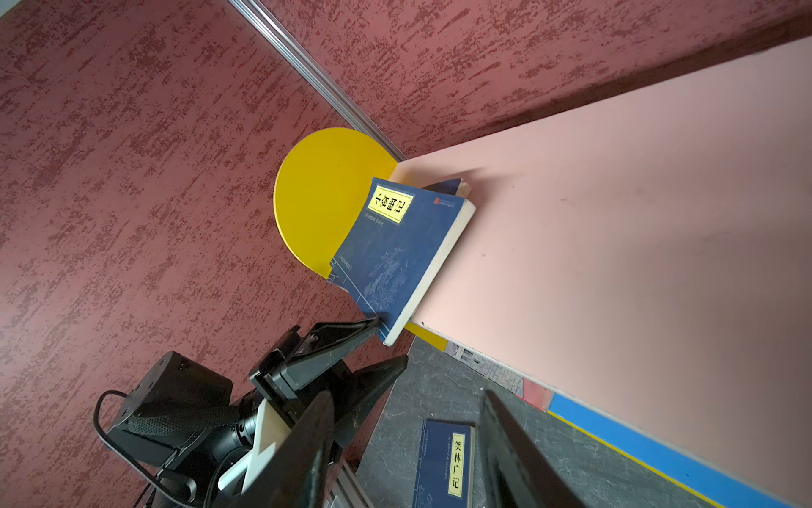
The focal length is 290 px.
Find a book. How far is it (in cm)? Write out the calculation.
Position in the image: (410, 225)
Opposite edges: (358, 304), (427, 189)
Size in the image = sqrt((427 - 358)^2 + (304 - 189)^2) = 134 px
True size: about 12.6 cm
Depth = focal length * true size / size in the image = 290 * 12.6 / 134 = 27.3 cm
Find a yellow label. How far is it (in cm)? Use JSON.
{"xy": [390, 202], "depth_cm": 33.0}
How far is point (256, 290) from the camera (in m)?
0.631
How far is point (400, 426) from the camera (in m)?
0.700
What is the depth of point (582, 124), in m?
0.220
